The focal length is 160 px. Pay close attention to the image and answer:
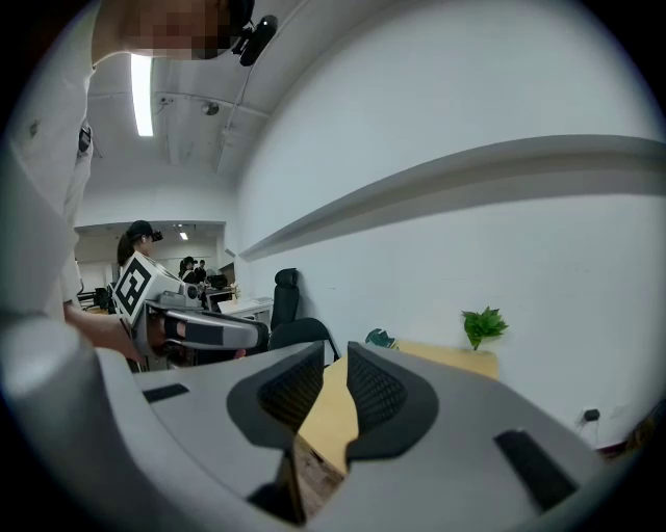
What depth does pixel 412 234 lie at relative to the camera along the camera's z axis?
68.4 centimetres

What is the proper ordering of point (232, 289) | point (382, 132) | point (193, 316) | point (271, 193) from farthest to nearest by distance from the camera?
point (232, 289) > point (271, 193) > point (382, 132) > point (193, 316)

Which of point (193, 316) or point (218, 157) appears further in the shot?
point (218, 157)

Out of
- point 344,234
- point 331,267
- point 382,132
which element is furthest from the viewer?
point 331,267

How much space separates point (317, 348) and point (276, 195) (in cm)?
152.7

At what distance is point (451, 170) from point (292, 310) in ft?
4.328

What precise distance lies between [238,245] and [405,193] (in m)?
2.871

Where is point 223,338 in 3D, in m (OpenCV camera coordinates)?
(-0.106, 0.071, 0.125)

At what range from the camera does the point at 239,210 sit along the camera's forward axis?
8.303 ft

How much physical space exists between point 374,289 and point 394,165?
24.50 inches

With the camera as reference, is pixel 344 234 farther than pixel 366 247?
Yes

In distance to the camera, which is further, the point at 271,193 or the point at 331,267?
the point at 271,193

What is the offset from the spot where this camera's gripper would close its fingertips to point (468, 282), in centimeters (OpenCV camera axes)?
(55.1, 1.7, 41.1)

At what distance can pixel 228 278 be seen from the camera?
442.3 cm

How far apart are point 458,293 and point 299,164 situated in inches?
50.45

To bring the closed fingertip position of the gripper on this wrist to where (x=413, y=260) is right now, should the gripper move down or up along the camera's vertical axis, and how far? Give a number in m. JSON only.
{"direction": "up", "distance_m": 0.074}

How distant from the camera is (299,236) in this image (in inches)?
54.75

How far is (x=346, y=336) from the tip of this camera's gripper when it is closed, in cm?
103.6

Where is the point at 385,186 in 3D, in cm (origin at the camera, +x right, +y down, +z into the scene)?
(24.1, -36.7, 67.0)

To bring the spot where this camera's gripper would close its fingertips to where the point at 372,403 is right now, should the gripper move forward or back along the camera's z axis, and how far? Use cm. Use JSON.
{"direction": "back", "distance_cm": 3.6}

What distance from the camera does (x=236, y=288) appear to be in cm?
187.9

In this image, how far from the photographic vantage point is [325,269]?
1156mm

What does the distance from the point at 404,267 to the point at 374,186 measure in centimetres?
41.0

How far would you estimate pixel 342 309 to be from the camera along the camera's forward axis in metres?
1.047

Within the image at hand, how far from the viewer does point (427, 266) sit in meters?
0.644

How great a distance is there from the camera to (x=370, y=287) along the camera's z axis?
2.867 feet

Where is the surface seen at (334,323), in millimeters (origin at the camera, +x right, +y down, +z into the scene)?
(5, 434, 1115)
